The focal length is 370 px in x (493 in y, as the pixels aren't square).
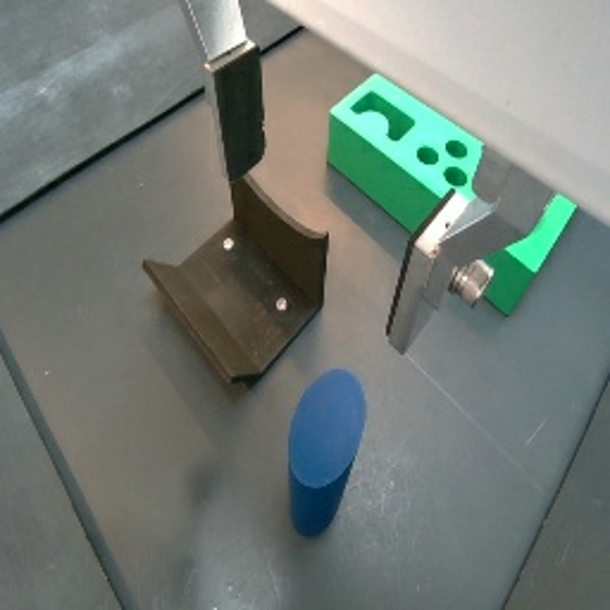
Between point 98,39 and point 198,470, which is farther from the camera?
point 98,39

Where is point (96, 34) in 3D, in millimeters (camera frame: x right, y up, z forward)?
(-233, 235, 426)

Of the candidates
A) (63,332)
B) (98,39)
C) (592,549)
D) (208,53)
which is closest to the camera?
(208,53)

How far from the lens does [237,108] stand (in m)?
0.15

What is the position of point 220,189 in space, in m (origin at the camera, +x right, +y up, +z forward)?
(-0.086, 0.096, 0.412)

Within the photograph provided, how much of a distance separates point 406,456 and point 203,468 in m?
0.16

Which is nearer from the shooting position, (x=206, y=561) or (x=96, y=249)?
(x=206, y=561)

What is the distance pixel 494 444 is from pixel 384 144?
0.747 ft

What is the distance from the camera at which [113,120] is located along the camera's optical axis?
0.44m

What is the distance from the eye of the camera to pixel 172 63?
46.7 cm

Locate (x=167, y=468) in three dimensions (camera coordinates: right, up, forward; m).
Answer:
(-0.099, -0.093, 0.282)

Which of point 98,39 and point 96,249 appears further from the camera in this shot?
point 98,39

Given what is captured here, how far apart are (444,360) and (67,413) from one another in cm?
31.7

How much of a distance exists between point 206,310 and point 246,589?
0.544 feet

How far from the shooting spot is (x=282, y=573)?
0.25 metres

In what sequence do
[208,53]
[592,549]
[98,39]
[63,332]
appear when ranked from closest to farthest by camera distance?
[208,53] < [592,549] < [63,332] < [98,39]

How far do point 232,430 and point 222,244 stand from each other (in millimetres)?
142

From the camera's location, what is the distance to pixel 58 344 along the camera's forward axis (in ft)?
1.07

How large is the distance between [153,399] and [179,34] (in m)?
0.36

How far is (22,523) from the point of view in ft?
0.77

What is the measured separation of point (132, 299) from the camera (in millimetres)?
348

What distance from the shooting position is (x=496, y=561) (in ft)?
0.84

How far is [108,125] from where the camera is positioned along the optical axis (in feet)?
1.42
